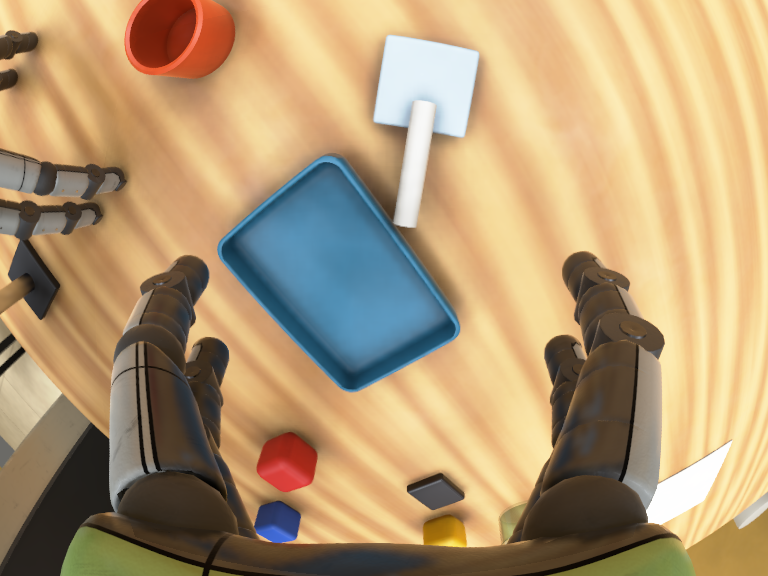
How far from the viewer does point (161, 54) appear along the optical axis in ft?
0.501

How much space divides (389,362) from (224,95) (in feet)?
0.635

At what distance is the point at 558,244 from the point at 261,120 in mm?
191

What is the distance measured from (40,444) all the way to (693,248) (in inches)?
30.86

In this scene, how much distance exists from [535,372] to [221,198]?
24.8 centimetres

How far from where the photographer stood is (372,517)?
0.353 meters

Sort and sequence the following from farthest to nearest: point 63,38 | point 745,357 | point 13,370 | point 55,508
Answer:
1. point 13,370
2. point 55,508
3. point 745,357
4. point 63,38

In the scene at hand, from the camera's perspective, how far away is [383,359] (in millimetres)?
244

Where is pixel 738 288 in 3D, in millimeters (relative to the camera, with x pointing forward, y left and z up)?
(222, -318, 0)

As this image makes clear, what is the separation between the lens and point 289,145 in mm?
189

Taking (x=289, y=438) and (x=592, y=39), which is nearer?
(x=592, y=39)

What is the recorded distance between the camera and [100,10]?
141 mm

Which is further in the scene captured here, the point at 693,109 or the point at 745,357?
the point at 745,357

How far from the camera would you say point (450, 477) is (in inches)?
12.42

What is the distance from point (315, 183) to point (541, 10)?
16.4 cm

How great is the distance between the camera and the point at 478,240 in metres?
0.212

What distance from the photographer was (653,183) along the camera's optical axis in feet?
0.624

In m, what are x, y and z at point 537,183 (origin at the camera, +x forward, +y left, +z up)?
(0.196, -0.089, 0.061)

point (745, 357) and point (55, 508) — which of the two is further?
point (55, 508)

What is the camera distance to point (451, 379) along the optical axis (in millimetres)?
259

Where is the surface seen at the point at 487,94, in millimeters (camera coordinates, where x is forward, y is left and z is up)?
(175, -56, 104)

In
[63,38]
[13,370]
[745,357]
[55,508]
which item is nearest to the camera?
[63,38]

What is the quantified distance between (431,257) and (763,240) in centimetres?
31.0
